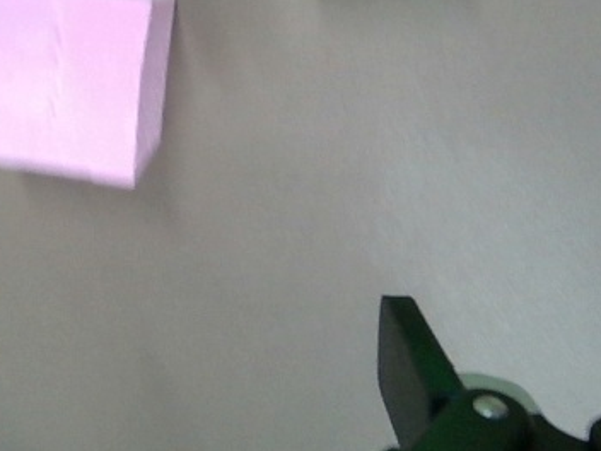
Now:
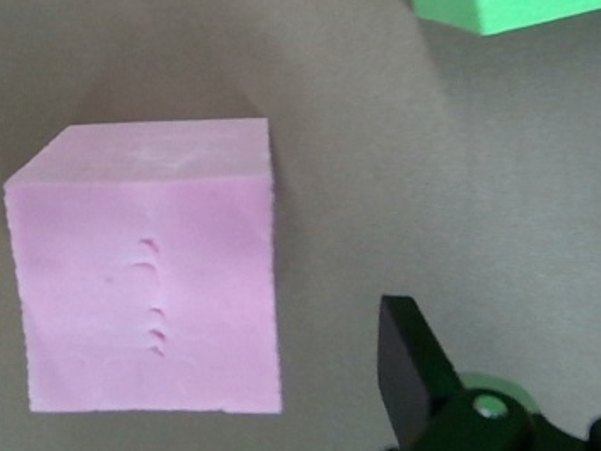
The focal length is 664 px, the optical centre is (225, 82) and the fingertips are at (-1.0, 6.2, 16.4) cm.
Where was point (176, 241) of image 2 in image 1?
[75, 36]
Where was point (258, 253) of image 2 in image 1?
[133, 55]
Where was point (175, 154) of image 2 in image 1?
out of view
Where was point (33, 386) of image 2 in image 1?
out of view
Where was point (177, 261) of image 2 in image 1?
[73, 52]
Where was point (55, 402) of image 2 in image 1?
out of view
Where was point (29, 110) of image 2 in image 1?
out of view
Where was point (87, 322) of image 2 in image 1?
[1, 88]
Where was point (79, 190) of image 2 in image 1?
out of view
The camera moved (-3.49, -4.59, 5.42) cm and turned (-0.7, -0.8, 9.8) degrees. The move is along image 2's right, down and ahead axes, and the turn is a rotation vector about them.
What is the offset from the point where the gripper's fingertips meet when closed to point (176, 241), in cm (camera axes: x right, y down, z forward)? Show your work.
In image 1: (75, 36)
Lens distortion: small
Corrected for the turn = (75, 36) rotated by (0.7, 0.8, -9.8) degrees = (78, 53)
Shift in y = 53 - 241 = -188 px
Pixels from centre = 53 - 82 = -29 px
Depth = (focal length * move down - pixels from centre * move ahead) / shift = (664 * (-4.59) - (-29) * 5.42) / (-188) = (-3047.76 - (-157.18)) / (-188) = -2890.58 / (-188) = 15.4 cm
Right of the camera = (x - centre x) * depth / focal length = (176 - 225) * 15.4 / 664 = -1.1 cm
Down from the camera = (y - centre y) * depth / focal length = (241 - 82) * 15.4 / 664 = 3.7 cm
From the fingertips = (right, down, depth) - fingertips = (-1.1, 3.7, 15.4) - (-1.0, 6.2, 16.4) = (-0.1, -2.5, -1.0) cm
Between the fingers? no
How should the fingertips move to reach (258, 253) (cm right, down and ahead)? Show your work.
In image 1: (133, 55)
Lens distortion: small
Corrected for the turn = (133, 55) rotated by (0.7, 0.8, -9.8) degrees = (138, 62)
Shift in y = 62 - 253 = -191 px
Pixels from centre = 62 - 82 = -20 px
Depth = (focal length * move down - pixels from centre * move ahead) / shift = (664 * (-4.59) - (-20) * 5.42) / (-191) = (-3047.76 - (-108.4)) / (-191) = -2939.36 / (-191) = 15.4 cm
Right of the camera = (x - centre x) * depth / focal length = (258 - 225) * 15.4 / 664 = 0.8 cm
Down from the camera = (y - centre y) * depth / focal length = (253 - 82) * 15.4 / 664 = 4.0 cm
From the fingertips = (right, down, depth) - fingertips = (0.8, 4.0, 15.4) - (-1.0, 6.2, 16.4) = (1.8, -2.2, -1.0) cm
Between the fingers? no
